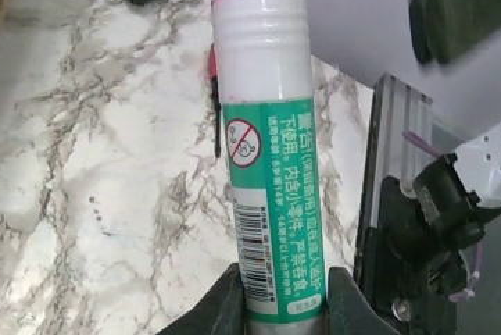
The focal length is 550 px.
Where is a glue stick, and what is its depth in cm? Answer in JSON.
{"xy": [262, 46], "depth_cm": 10.6}
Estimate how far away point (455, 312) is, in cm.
64.7
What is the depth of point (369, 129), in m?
0.768
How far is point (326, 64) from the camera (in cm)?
78.6
